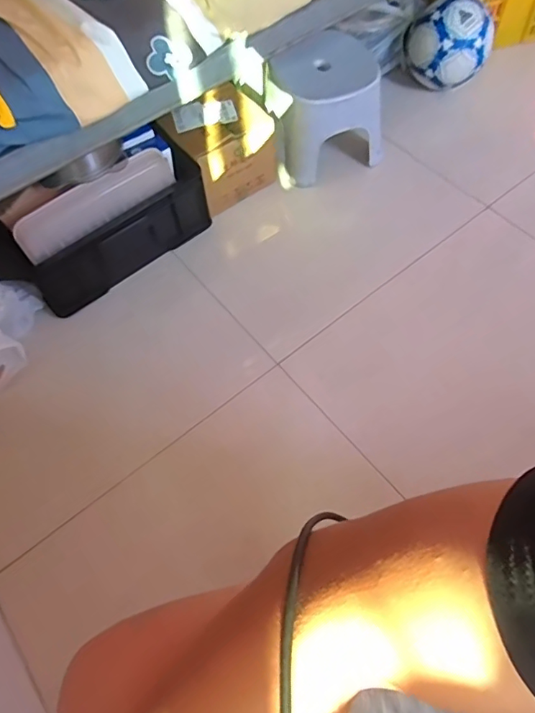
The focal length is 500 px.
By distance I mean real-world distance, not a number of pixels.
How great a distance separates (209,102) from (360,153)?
14.37 inches

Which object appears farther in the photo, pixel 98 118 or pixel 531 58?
pixel 531 58

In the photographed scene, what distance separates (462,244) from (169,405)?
703mm

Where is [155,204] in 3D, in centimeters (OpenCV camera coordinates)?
(-22.3, -30.3, 98.9)

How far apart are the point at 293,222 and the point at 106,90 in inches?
27.98

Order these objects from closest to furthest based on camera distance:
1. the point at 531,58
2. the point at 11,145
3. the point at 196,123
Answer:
the point at 11,145 → the point at 196,123 → the point at 531,58

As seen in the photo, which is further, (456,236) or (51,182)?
(456,236)

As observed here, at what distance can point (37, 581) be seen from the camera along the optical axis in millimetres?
813

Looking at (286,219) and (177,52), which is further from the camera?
(286,219)

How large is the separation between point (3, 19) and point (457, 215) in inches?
38.09

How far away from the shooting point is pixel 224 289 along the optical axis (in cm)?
104.6

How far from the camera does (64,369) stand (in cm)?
97.5

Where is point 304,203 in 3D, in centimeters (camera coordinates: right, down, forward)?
(9.4, -38.9, 125.8)

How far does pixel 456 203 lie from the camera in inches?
46.17

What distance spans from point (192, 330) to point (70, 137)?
1.516ft

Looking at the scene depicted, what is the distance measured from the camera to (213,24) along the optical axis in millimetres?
655

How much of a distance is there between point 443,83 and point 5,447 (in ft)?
4.234

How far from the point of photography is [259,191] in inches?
48.39

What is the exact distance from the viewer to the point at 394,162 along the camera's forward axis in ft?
3.858

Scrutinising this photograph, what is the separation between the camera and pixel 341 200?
1247 mm

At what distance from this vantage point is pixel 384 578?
0.703 ft

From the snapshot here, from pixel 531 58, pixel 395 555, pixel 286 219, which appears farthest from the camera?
pixel 531 58

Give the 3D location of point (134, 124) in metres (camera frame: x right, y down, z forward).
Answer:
(-0.180, -0.315, 0.674)
